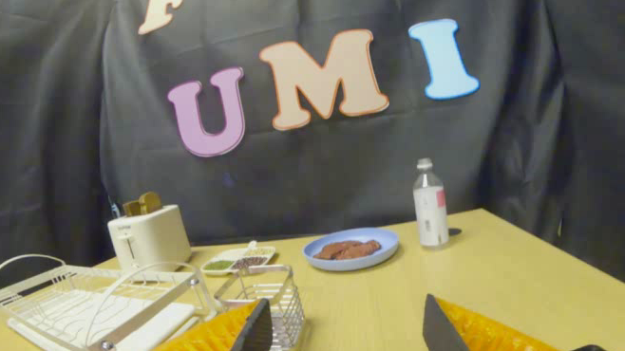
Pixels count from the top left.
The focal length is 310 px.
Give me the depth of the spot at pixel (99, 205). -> 98.4 cm
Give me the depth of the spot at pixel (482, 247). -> 49.7 cm
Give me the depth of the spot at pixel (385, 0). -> 85.7 cm
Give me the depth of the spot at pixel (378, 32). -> 87.4 cm
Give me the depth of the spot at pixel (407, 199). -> 87.9 cm
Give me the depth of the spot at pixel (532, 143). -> 74.2 cm
